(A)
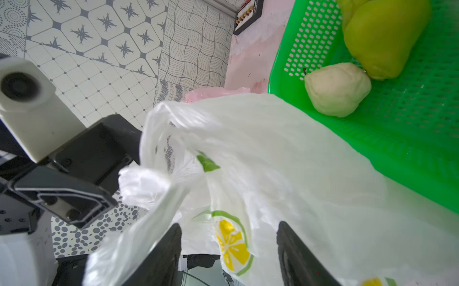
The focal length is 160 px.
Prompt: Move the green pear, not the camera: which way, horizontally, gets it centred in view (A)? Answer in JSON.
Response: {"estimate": "left"}

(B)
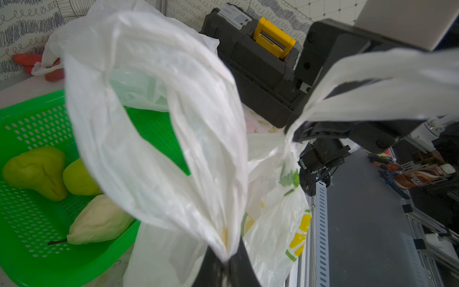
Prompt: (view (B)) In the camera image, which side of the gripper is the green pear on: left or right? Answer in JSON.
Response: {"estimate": "left"}

